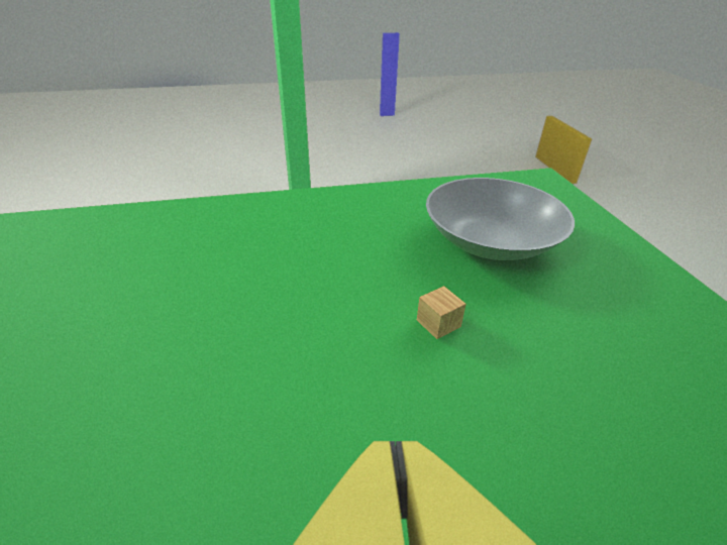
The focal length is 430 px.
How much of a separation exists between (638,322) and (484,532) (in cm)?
38.8

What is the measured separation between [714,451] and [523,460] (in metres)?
0.138

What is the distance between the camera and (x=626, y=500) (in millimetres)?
277

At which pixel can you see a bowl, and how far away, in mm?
(499,218), 545 mm

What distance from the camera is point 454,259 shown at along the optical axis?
482 millimetres

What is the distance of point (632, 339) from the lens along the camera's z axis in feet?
1.277

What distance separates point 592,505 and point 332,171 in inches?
103.83

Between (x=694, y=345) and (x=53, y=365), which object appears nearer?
(x=53, y=365)

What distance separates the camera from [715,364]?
0.367m

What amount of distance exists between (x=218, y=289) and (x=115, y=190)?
2.498 metres

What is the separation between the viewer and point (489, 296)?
434mm

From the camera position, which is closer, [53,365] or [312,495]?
[312,495]

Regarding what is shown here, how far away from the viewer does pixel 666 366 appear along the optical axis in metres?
0.365

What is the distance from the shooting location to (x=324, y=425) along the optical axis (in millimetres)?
316

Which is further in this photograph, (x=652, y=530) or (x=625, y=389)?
(x=625, y=389)

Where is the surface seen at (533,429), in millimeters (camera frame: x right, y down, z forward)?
(125, 115, 316)

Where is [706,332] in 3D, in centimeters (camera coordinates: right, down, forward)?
(31.7, 5.5, 39.8)

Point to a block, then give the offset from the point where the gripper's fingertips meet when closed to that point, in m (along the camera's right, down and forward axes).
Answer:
(440, 312), offset (0.055, -0.035, 0.210)

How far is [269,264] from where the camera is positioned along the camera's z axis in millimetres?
469
